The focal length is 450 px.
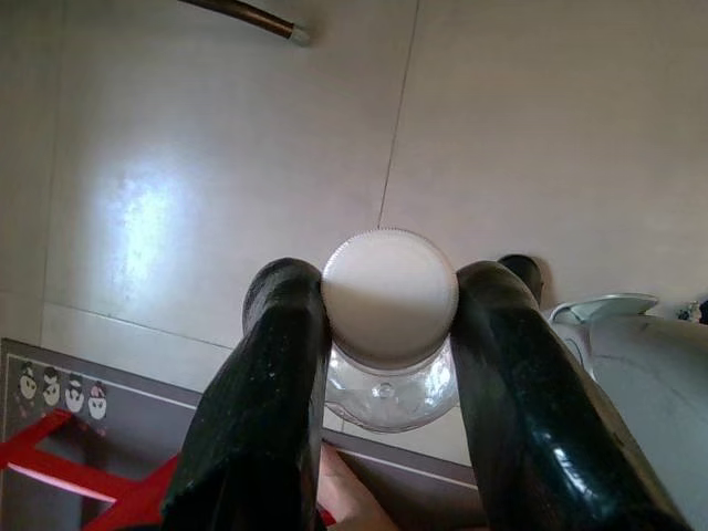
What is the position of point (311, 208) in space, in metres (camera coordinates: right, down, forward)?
(-0.071, -0.087, 0.667)

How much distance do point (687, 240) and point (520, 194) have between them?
20.9 cm

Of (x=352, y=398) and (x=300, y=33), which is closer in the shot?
(x=352, y=398)

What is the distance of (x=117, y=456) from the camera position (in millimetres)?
812

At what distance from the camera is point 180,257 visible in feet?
2.405

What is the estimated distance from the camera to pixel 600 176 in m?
0.572

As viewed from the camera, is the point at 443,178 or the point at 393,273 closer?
the point at 393,273

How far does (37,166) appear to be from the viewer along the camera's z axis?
0.807 m

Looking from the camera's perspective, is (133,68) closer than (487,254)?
No

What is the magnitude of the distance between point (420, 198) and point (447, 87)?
0.153m

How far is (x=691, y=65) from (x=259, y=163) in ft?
1.900

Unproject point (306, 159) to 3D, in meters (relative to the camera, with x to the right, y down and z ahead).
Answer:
(-0.077, -0.158, 0.661)

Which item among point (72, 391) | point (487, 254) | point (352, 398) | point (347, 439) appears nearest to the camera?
point (352, 398)

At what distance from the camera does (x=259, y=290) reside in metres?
0.089

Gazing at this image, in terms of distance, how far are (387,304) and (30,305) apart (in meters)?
0.964

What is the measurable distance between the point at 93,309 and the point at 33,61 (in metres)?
0.476

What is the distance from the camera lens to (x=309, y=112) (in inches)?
25.71

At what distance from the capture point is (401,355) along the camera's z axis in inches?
3.32

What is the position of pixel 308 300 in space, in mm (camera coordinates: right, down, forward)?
(-9, 6, 79)

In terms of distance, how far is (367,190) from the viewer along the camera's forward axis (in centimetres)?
64.5

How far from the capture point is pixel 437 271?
8.6cm

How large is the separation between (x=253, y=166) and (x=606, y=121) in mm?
491

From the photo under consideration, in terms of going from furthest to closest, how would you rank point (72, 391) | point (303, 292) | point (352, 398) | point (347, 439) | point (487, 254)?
point (72, 391) → point (347, 439) → point (487, 254) → point (352, 398) → point (303, 292)
